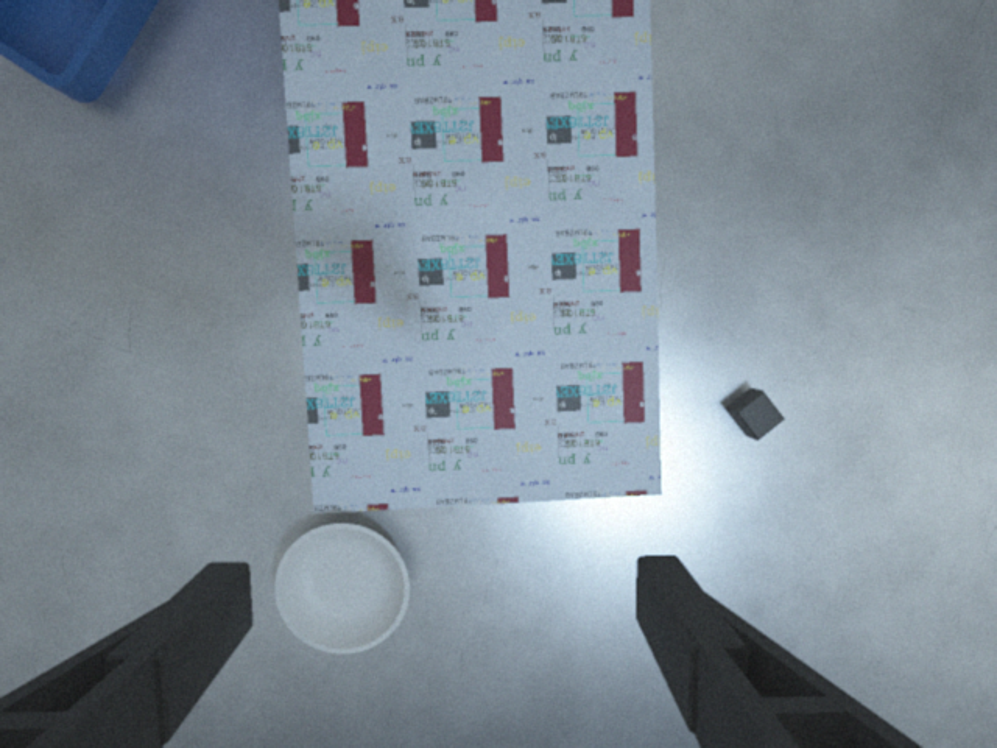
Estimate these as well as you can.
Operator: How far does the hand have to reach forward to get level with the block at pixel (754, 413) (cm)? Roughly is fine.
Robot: It's 21 cm.
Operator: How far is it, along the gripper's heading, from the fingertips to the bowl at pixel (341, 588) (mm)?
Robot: 217 mm ahead.
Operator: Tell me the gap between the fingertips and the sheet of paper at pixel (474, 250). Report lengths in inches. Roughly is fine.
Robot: About 10 in straight-line.
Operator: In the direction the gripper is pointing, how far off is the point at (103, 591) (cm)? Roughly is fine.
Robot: It's 22 cm.
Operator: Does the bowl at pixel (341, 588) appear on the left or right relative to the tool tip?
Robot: Confirmed: left.
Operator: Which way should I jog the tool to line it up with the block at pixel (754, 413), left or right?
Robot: Right, as far as I can tell.
